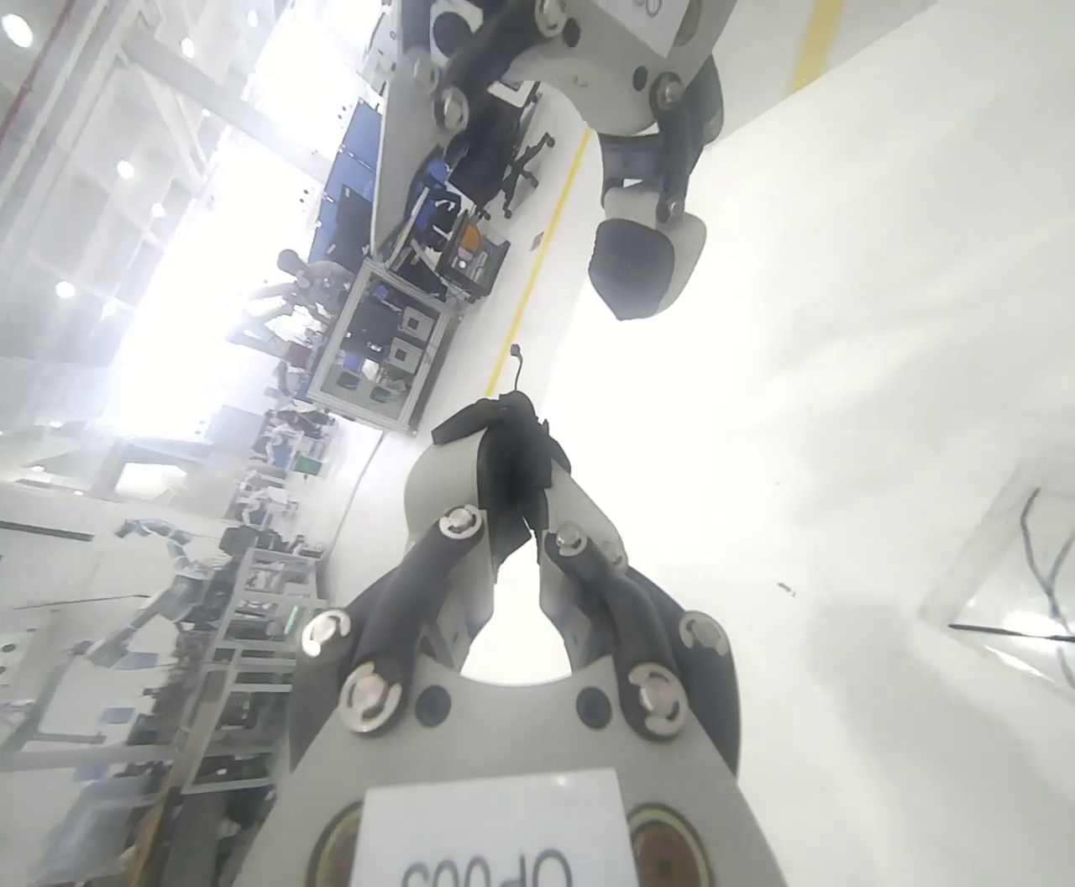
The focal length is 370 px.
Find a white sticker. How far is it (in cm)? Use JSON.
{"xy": [550, 830], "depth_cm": 4.7}
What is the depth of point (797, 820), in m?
0.222
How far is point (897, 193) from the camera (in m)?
0.295
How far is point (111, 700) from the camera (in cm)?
327.9
